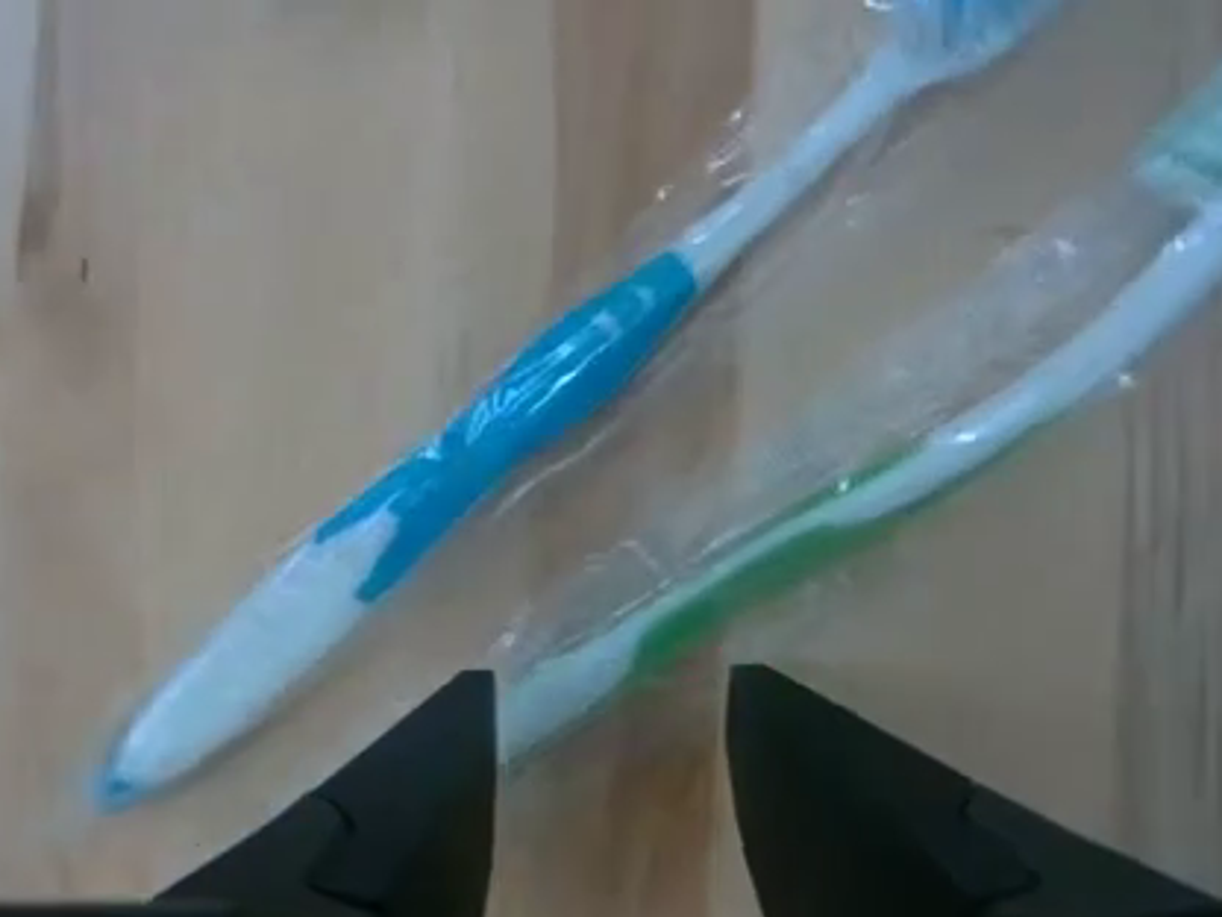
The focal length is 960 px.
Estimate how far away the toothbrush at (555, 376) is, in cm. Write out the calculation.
True size ≈ 1.2 cm
Opposite edges: (530, 348), (591, 416)
Size in pixels = √((591 - 530)² + (416 - 348)²) = 91 px
Depth = focal length · true size / size in pixels = 960 · 1.2 / 91 = 12.7 cm
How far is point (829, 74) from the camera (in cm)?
11.8
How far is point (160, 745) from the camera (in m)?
0.144
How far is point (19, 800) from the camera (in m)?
0.164
